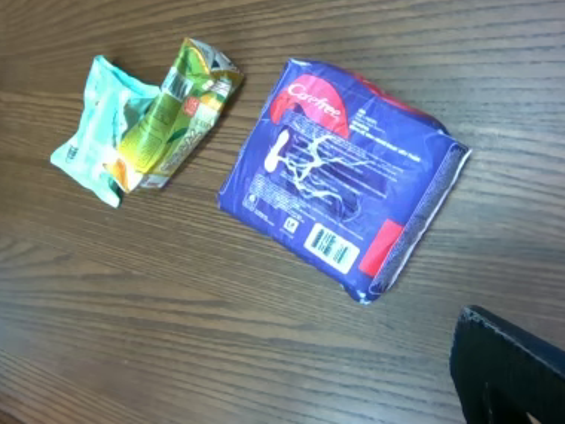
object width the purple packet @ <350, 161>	12.9 cm
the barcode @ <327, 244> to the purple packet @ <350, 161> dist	5.6 cm
